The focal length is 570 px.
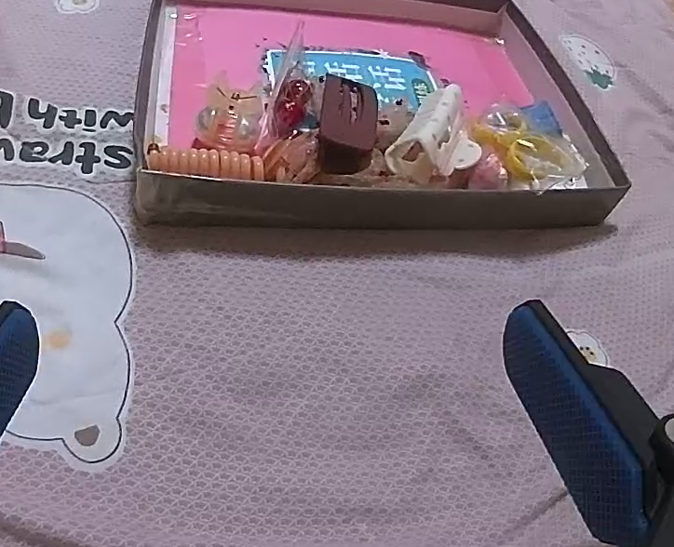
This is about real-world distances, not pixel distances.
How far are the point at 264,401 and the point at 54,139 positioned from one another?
7.43 inches

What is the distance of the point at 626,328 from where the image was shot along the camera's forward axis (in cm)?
31.4

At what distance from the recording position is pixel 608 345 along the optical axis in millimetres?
305

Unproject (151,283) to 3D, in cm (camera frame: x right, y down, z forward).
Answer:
(-8.8, 0.6, 26.4)

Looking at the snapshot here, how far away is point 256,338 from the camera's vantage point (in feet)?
0.850

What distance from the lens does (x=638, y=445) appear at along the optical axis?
0.075 meters

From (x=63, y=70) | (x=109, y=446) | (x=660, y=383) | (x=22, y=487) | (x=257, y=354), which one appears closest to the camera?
(x=22, y=487)

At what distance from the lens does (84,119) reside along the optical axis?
1.006 ft

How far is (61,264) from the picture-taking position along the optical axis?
0.254 meters

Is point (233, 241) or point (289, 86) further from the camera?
point (289, 86)

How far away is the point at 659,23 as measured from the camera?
60.3 cm

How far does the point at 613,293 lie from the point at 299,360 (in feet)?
0.667

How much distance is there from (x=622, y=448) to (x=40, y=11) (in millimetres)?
435

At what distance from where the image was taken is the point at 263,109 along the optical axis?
0.316 metres

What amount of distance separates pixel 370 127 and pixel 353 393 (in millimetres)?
147

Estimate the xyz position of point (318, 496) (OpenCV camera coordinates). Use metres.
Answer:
(-0.005, 0.092, 0.224)

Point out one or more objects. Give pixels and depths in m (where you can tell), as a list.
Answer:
- clear bag (525, 142)
- shallow brown box (362, 209): 0.299 m
- orange coil hair tie (204, 163)

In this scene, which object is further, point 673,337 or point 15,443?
point 673,337
